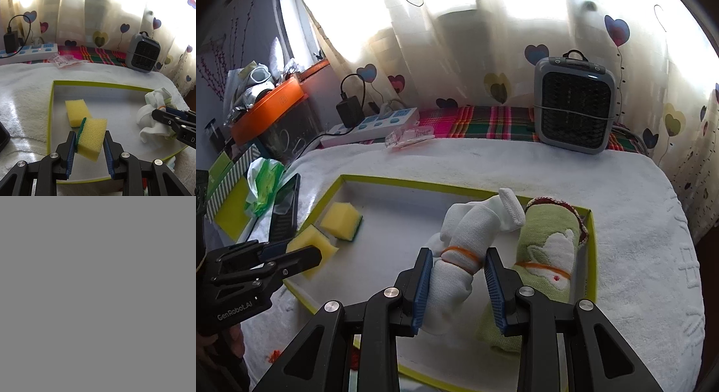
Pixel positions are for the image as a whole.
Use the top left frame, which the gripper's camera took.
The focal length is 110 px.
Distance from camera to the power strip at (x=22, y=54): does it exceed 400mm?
no
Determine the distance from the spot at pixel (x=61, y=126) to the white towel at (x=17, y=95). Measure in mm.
around 106mm
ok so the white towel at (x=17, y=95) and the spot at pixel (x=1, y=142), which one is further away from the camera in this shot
the white towel at (x=17, y=95)
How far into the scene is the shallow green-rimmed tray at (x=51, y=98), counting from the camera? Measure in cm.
around 14.8cm
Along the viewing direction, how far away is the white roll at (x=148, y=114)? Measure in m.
around 0.178m
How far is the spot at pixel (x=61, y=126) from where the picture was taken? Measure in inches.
around 6.0in
